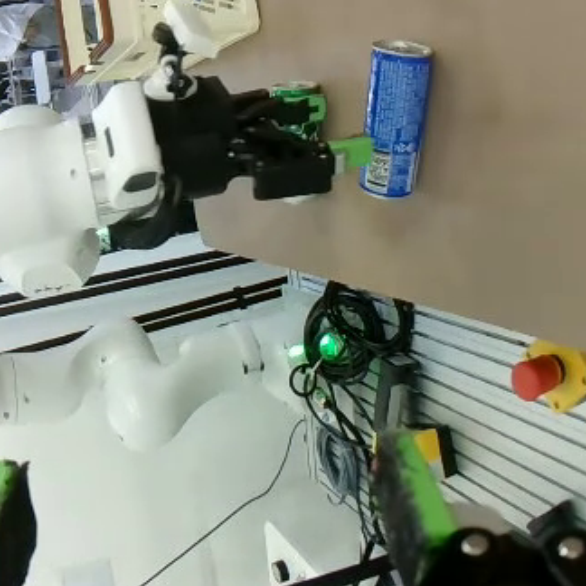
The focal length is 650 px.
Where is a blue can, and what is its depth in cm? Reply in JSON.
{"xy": [402, 64], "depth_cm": 50.0}
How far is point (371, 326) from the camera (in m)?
0.950
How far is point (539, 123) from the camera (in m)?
0.424
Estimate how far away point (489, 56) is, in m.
0.455
